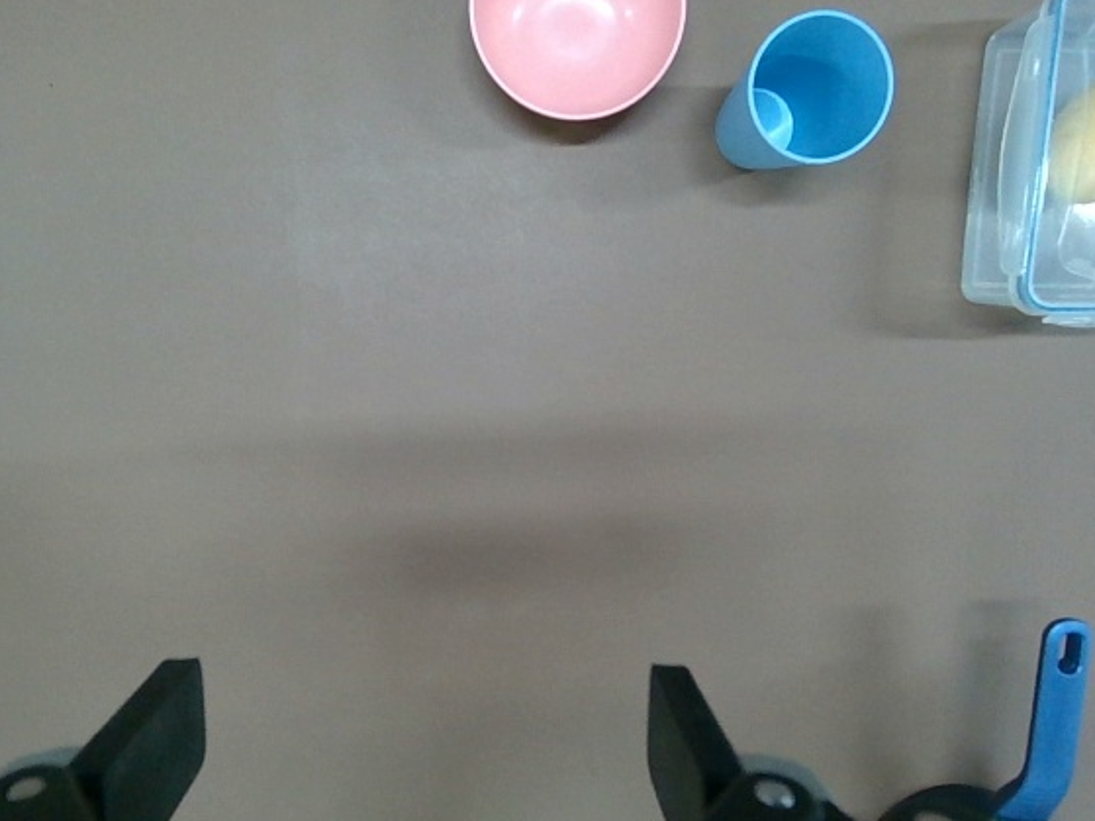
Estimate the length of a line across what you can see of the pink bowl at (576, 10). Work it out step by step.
True size ≈ 13.5 cm
Opposite edges: (471, 25), (684, 25)
Size in the image = 684 - 471 = 213 px
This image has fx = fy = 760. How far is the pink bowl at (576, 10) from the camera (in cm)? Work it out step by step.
Depth = focal length × true size / size in the image = 760 × 13.5 / 213 = 48.2 cm
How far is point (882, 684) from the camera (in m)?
0.583
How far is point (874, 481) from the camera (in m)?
0.561
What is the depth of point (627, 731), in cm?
58.7
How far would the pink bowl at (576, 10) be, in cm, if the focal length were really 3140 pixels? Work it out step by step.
Depth = focal length × true size / size in the image = 3140 × 13.5 / 213 = 199.0 cm
